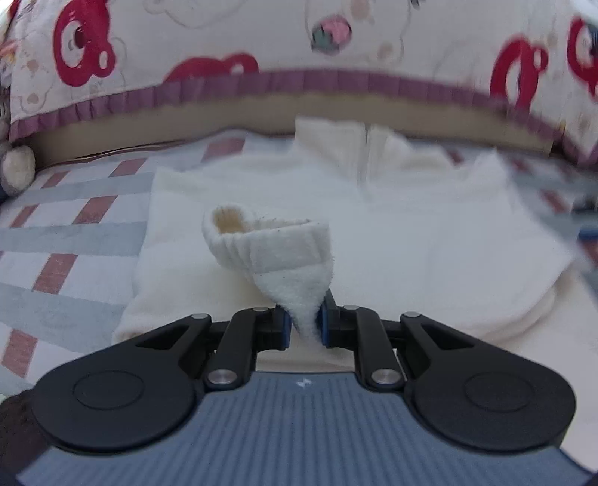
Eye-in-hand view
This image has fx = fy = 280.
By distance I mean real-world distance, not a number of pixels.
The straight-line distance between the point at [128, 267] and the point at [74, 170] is 0.412 m.
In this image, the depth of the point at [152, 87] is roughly 0.431 m.
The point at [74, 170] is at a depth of 0.469 m.
